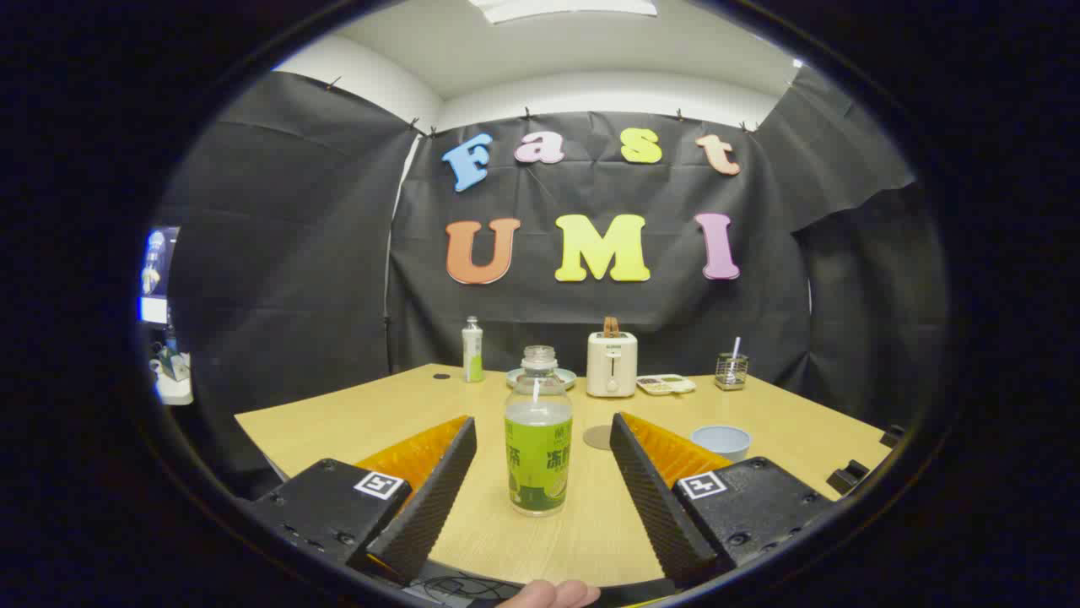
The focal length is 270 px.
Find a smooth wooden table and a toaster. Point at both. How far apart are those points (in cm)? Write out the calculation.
Smooth wooden table: at (337, 421), depth ≈ 32.5 cm
Toaster: at (612, 363), depth ≈ 60.6 cm
Difference in the image plane ≈ 52.5 cm
Depth difference = 60.6 - 32.5 = 28.1 cm
Distance = sqrt(difference in the image plane^2 + depth difference^2) = sqrt(52.5^2 + 28.1^2) = 59.5 cm
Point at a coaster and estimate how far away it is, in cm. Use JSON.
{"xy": [597, 437], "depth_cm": 39.0}
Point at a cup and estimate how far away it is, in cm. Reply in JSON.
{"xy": [720, 442], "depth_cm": 21.4}
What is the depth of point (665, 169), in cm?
90.0
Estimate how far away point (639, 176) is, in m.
0.914
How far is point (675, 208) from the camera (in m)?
0.888
